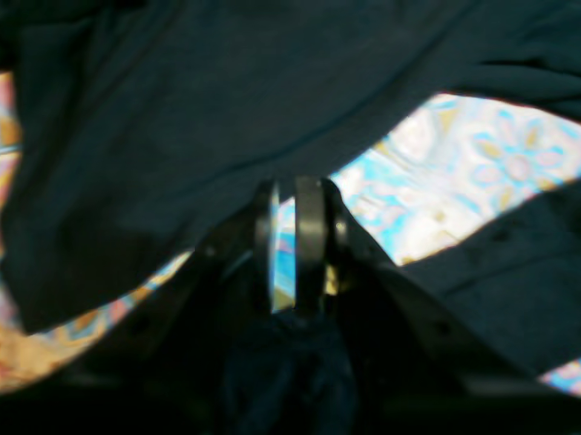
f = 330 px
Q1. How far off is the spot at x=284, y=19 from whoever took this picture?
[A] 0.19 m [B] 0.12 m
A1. [A]

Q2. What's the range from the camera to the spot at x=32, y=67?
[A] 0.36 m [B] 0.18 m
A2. [B]

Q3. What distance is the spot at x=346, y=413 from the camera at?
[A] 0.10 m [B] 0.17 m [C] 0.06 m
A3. [B]

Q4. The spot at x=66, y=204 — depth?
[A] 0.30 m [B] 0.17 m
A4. [B]

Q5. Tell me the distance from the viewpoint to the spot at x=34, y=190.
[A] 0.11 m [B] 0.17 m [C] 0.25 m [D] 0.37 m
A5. [B]

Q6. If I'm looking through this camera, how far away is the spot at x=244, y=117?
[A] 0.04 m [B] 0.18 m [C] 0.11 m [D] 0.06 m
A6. [B]

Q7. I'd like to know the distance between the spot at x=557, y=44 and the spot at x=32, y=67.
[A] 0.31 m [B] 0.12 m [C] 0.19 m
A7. [A]

